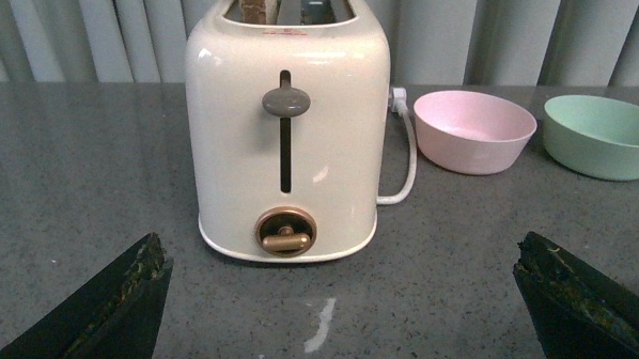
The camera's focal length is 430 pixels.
Prompt: Where is the pink bowl at (485, 121) left-right relative to the gripper fingers, and how far?
Response: Approximately 199 mm right.

Prompt: Side offset from my fingertips to the toaster at (286, 97)?
Response: Around 15 mm left.

Prompt: Does the green bowl at (602, 145) lie closer than 640 mm to the tips of the claw? Return a boolean.
Response: True

Prompt: The toaster at (286, 97): how far in front of the fingers, along the direction the hand points?
Response: Approximately 117 mm.

Prompt: How far ahead of the fingertips, along the approach axis, is the pink bowl at (485, 121)?
Response: Close to 343 mm.

